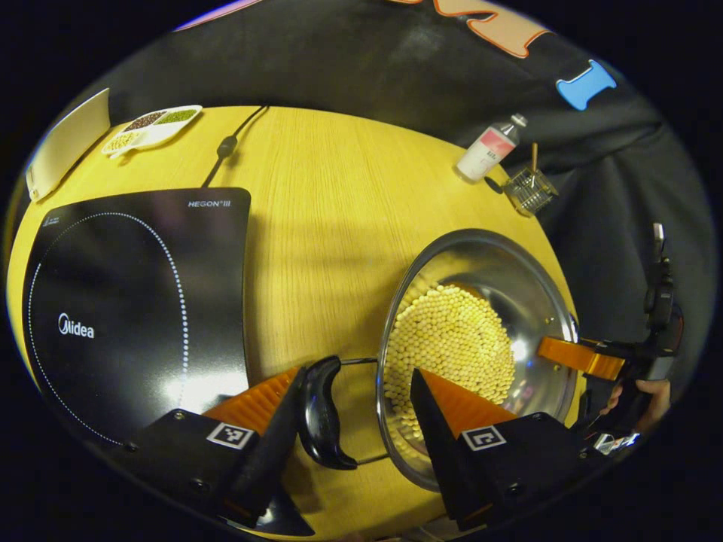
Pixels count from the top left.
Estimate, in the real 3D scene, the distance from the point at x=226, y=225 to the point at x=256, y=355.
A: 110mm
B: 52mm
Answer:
A
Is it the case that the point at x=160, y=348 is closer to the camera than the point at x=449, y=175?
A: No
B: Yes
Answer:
B
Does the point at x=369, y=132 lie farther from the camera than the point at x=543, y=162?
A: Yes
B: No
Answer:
B
